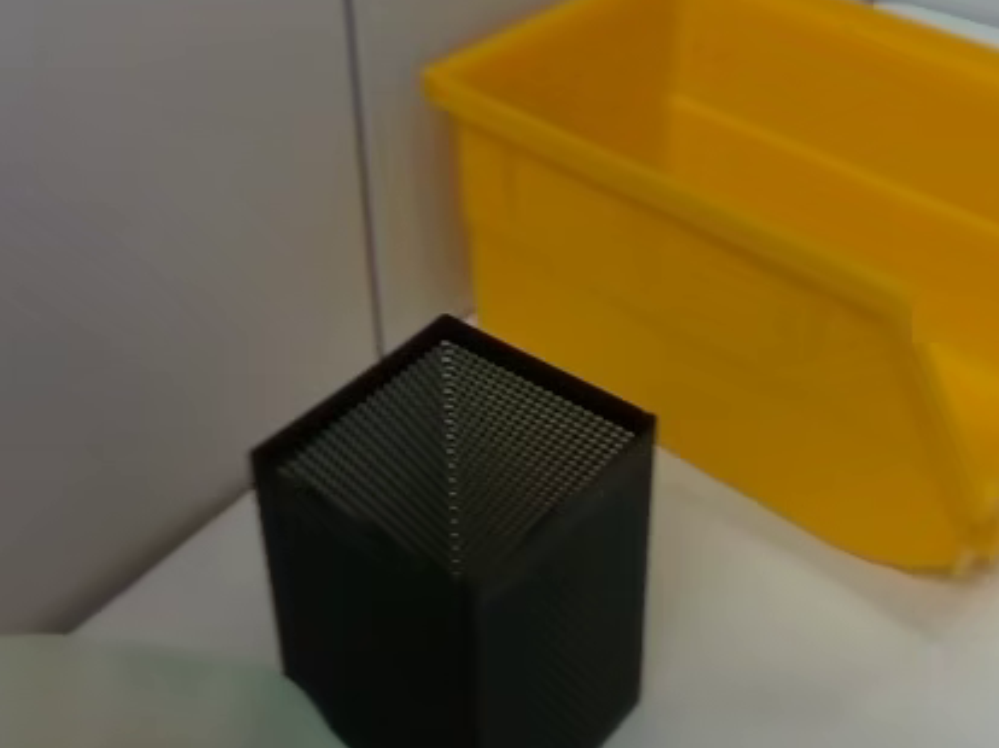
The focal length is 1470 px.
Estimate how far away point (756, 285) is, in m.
0.434
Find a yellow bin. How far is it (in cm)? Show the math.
Position in the image: (985, 297)
Edges: (710, 471), (867, 5)
Span in pixels = sqrt((867 - 710)**2 + (471 - 5)**2) = 492 px
Real span ~ 17.5 cm
Depth = focal length * real span / span in pixels = 1470 * 17.5 / 492 = 52.3 cm
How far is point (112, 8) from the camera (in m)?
0.368
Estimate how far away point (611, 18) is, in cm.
52.7
